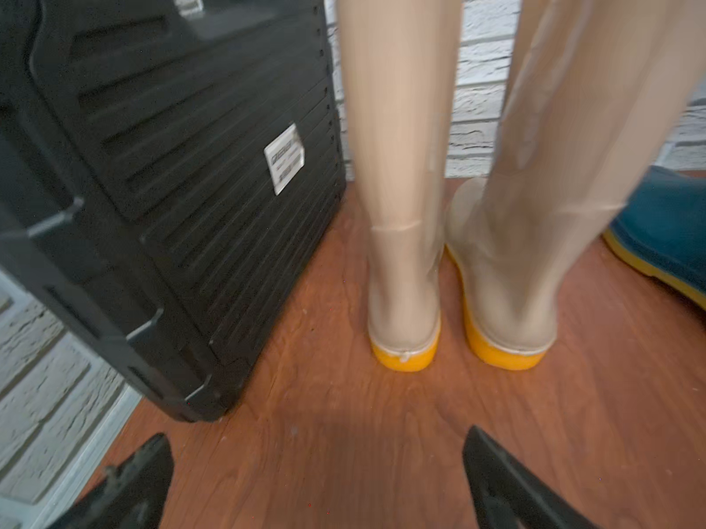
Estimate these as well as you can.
how far from the white label seen at (284,158) are the gripper tips right now
Report lengths in centimetres. Format: JSON
=> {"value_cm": 24.1}
teleop check: sideways distance from claw to the black case seen at (186,138)? Report lengths in centimetres. Format: JSON Positive means left.
=> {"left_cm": 7.6}
How far forward, along the gripper's axis, is the black case seen at (186,138) from the tips of the jaws? Report lengths in centimetres. Format: JSON
=> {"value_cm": 12.3}
